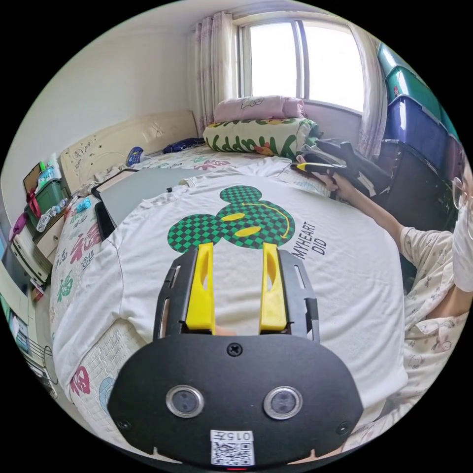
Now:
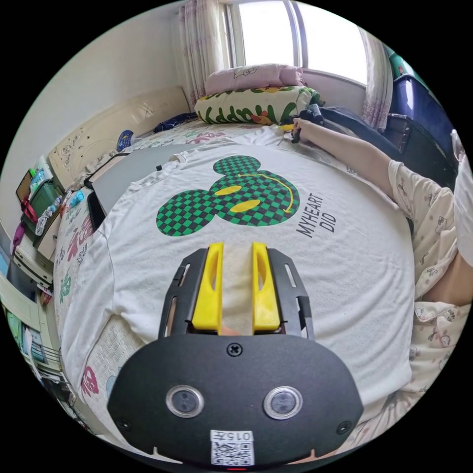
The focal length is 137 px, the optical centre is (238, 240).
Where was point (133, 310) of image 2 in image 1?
[141, 315]
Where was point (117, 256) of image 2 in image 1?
[127, 265]
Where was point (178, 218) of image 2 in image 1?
[188, 238]
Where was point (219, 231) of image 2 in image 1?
[224, 252]
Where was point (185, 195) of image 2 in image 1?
[194, 218]
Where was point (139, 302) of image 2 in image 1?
[148, 308]
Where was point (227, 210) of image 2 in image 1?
[232, 234]
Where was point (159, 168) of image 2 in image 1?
[169, 190]
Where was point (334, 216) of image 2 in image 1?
[325, 241]
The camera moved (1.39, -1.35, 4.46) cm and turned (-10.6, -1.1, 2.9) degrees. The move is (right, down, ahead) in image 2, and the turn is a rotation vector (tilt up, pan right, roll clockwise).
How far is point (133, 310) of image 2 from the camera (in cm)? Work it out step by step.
Same point in image 1: (141, 315)
Lens distortion: too large to triangulate
Depth by eye ≈ 18.8 cm
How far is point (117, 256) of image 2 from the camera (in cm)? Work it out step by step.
Same point in image 1: (127, 265)
Lens distortion: too large to triangulate
Depth by eye ≈ 25.9 cm
